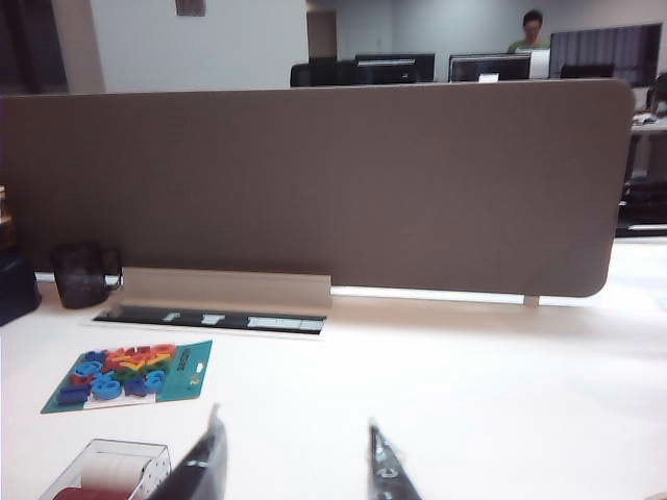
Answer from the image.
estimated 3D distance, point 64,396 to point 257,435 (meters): 0.245
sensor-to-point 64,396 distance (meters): 0.555
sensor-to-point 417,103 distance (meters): 0.669
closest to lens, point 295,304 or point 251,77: point 295,304
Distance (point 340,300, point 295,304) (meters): 0.076
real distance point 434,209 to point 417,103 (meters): 0.157
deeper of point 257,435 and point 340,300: point 340,300
